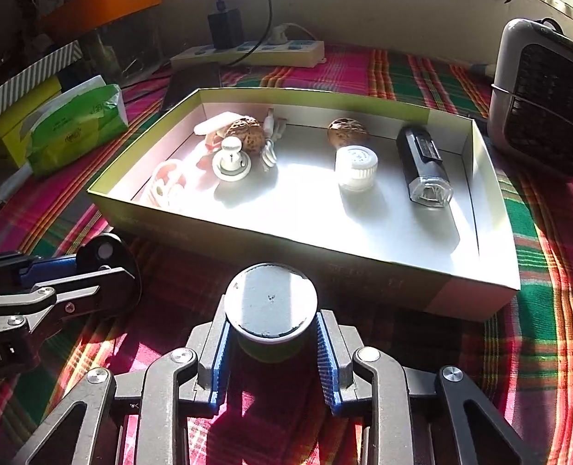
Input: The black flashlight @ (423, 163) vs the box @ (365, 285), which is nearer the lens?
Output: The box
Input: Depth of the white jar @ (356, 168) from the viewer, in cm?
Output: Around 16.6 cm
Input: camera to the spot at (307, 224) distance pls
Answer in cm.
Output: Around 16.5 cm
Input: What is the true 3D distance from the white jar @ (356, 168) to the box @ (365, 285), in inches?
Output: Around 3.0 in
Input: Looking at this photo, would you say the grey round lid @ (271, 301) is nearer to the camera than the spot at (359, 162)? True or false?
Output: True
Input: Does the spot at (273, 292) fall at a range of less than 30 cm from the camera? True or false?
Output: True
